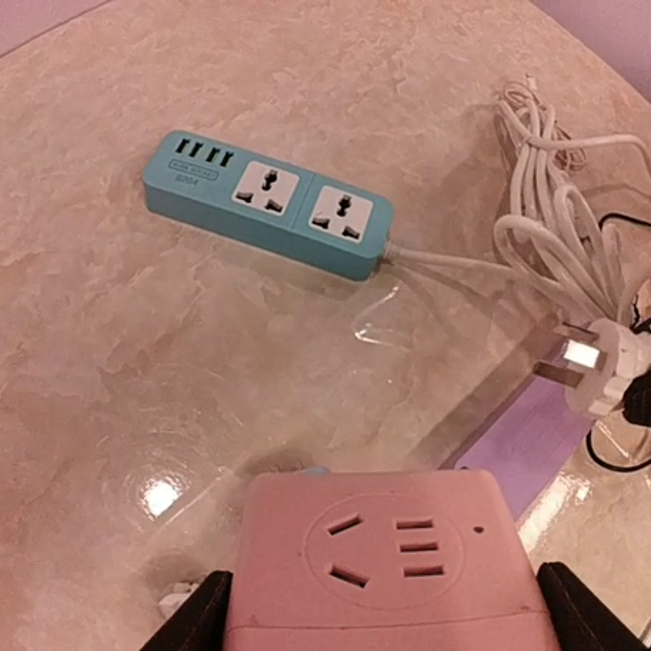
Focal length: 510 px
<question>Check whether the width of the teal power strip at (x=253, y=199) is under 3 cm. (yes/no)</question>
<answer>no</answer>
<question>How far off is the teal power strip at (x=253, y=199) from whoever took this picture?</question>
<answer>29.0 cm</answer>
